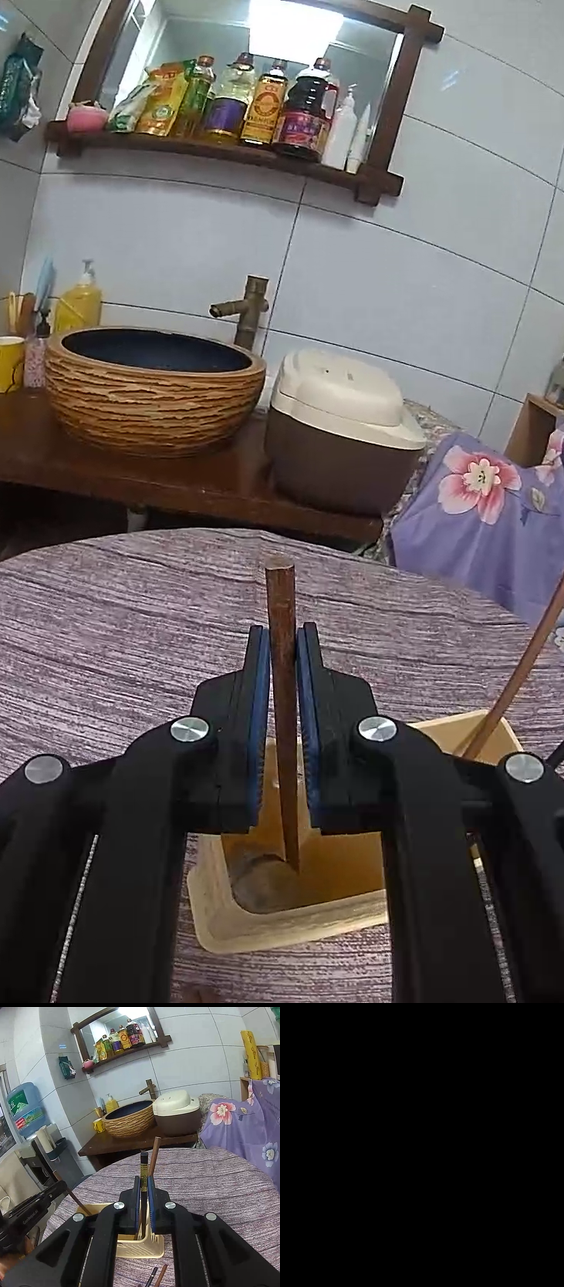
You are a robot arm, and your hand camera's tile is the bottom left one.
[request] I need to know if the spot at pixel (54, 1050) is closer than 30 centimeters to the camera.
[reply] no
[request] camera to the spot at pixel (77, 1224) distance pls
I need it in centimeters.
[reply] It's about 5.7 centimeters away.
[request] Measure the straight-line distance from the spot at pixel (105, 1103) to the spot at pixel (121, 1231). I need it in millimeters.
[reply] Roughly 1187 millimeters.
